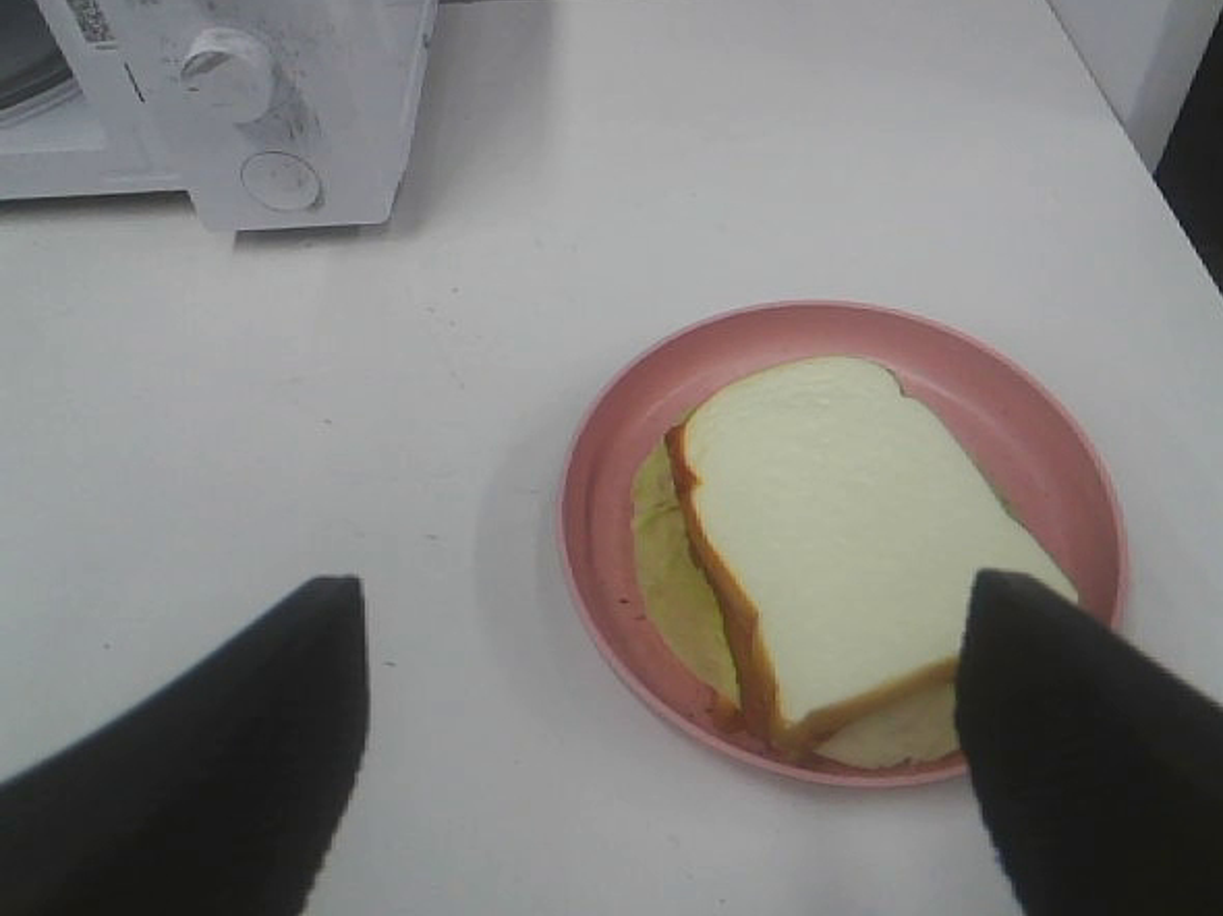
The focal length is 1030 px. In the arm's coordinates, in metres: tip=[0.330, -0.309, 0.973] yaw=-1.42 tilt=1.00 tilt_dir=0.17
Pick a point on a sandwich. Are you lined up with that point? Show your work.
Sandwich: pixel (830, 523)
Spot straight below the gripper: below the image
Offset right in the image ≈ 0.056 m
Offset up in the image ≈ 0.124 m
Image right, in the arm's axes = (cos(yaw), sin(yaw)) = (cos(-1.42), sin(-1.42)) = (0.150, -0.989)
Image up, in the arm's axes = (-sin(yaw), cos(yaw)) = (0.989, 0.150)
Move = offset right · image right + offset up · image up = 0.056 · (0.150, -0.989) + 0.124 · (0.989, 0.150) = (0.131, -0.037) m
New position = tip + move = (0.330, -0.309) + (0.131, -0.037) = (0.461, -0.346) m
Length of the move = √(0.131² + (-0.037)²) = 0.136 m
Lined up (within 0.02 m)? 0.136 ≥ 0.02, so no
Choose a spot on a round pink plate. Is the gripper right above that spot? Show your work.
Round pink plate: pixel (1037, 430)
Spot straight below the gripper: below the image
Offset right in the image ≈ 0.149 m
Offset up in the image ≈ 0.183 m
Image right, in the arm's axes = (cos(yaw), sin(yaw)) = (cos(-1.42), sin(-1.42)) = (0.150, -0.989)
Image up, in the arm's axes = (-sin(yaw), cos(yaw)) = (0.989, 0.150)
Move = offset right · image right + offset up · image up = 0.149 · (0.150, -0.989) + 0.183 · (0.989, 0.150) = (0.203, -0.120) m
New position = tip + move = (0.330, -0.309) + (0.203, -0.120) = (0.533, -0.429) m
Length of the move = √(0.203² + (-0.120)²) = 0.236 m
Lined up (within 0.02 m)? 0.236 ≥ 0.02, so no
